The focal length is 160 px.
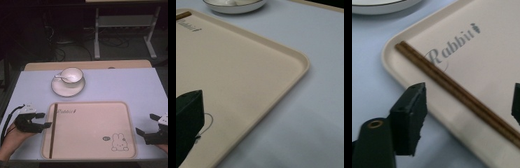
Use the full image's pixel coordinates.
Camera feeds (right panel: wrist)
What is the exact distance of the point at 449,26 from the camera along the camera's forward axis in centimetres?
20.6

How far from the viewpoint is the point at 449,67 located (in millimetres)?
173

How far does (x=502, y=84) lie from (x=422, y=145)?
0.335ft

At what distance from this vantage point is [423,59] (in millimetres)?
176

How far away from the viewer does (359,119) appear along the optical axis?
14.8cm

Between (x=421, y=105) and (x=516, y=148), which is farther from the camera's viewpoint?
(x=516, y=148)

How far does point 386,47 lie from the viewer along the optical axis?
0.175m

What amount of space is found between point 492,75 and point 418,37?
0.101 m

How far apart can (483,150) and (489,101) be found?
0.155ft

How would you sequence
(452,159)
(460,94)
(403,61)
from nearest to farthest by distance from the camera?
(452,159)
(460,94)
(403,61)

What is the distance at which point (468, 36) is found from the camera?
0.648 feet

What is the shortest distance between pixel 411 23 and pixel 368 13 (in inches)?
1.95

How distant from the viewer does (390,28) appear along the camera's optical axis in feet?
0.678

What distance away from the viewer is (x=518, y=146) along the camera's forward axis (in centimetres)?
12.9

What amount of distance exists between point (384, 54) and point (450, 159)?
0.123 metres

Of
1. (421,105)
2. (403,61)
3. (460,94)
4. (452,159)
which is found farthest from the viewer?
(403,61)

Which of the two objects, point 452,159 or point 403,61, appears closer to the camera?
point 452,159

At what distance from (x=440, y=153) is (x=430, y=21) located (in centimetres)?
15.7

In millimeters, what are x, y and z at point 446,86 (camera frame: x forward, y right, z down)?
(160, 11, 2)

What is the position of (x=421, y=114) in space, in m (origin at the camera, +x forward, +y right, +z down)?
(0.087, -0.008, 0.017)

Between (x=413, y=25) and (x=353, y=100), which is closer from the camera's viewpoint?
(x=353, y=100)

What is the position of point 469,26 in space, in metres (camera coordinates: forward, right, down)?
(0.207, 0.046, -0.078)

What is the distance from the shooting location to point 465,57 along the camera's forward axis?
0.591ft
